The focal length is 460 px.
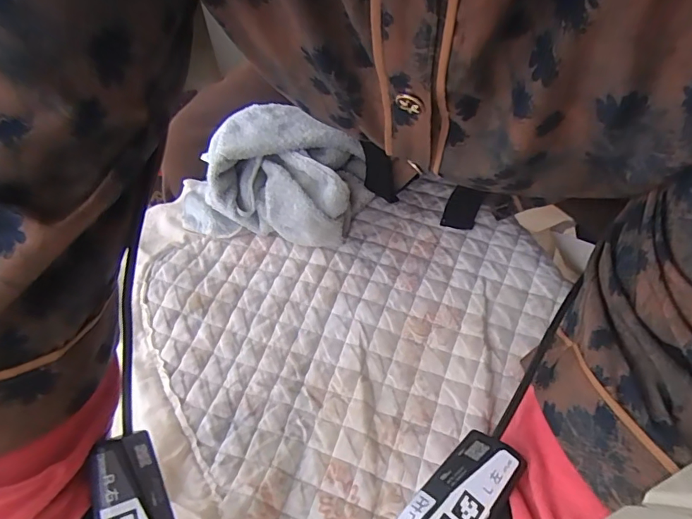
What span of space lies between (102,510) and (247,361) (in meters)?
0.173

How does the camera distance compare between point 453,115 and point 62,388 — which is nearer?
point 62,388

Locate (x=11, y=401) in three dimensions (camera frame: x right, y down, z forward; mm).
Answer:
(-140, 59, 187)

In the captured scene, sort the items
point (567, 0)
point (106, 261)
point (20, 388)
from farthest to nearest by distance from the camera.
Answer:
point (106, 261)
point (20, 388)
point (567, 0)

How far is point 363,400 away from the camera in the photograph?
0.348m

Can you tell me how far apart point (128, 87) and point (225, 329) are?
0.236 metres

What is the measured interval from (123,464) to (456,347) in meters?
0.258

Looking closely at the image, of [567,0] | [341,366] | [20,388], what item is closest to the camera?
[567,0]

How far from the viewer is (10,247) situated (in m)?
0.181

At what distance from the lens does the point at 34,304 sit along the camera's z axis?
193mm

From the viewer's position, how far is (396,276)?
423 millimetres

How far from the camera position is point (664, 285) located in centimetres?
21.2

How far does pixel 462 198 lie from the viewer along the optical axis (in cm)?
43.2

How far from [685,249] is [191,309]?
34.1cm

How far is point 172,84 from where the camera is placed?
228mm

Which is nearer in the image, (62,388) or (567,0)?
(567,0)

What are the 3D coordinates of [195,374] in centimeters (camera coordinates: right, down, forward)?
(-12.1, 9.2, 36.6)

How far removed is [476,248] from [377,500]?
0.781 feet

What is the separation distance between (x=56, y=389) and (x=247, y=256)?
0.813 ft

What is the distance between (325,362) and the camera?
37.4cm

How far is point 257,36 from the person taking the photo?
23.6cm

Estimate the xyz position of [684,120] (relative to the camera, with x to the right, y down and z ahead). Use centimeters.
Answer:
(12.7, -5.2, 17.7)

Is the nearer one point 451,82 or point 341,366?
point 451,82
